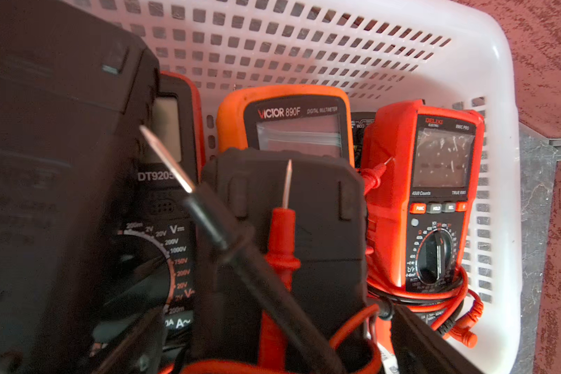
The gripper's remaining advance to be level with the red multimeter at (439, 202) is 8.3 centimeters.
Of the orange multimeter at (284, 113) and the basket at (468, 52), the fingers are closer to the orange multimeter.
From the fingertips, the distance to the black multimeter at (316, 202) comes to 4.8 centimeters.
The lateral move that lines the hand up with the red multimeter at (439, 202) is 11.7 centimeters right.
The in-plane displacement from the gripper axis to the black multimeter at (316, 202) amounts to 1.4 centimeters right and 4.4 centimeters up.
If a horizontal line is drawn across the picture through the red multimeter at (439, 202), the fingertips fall below it.
